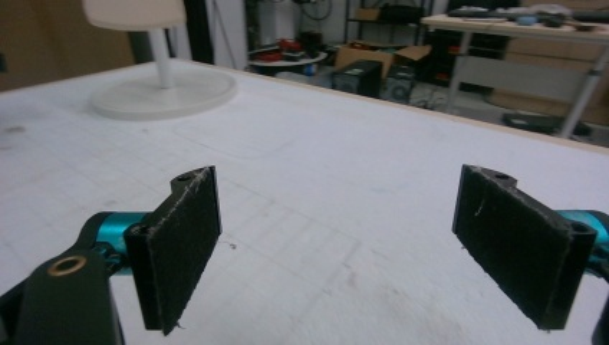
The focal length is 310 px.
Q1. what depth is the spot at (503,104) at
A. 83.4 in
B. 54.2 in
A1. A. 83.4 in

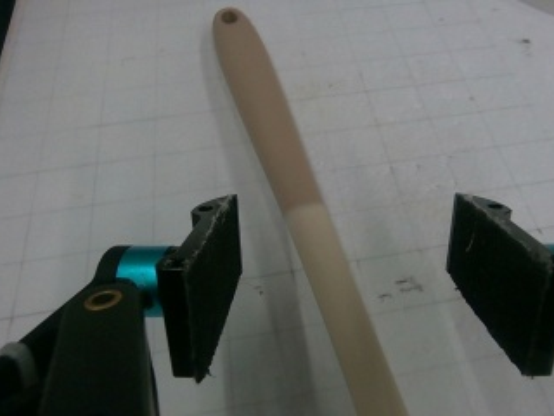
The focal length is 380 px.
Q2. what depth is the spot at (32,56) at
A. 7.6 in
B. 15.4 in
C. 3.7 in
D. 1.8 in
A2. A. 7.6 in

